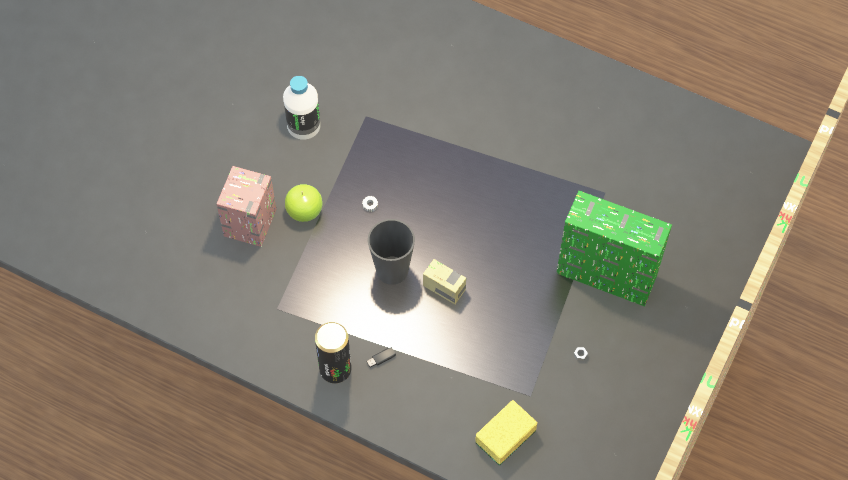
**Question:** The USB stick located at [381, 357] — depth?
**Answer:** 2.61 meters

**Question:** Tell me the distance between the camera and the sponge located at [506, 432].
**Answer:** 2.52 meters

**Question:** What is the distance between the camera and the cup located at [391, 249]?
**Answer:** 2.68 meters

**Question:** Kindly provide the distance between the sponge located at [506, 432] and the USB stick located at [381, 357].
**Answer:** 0.25 meters

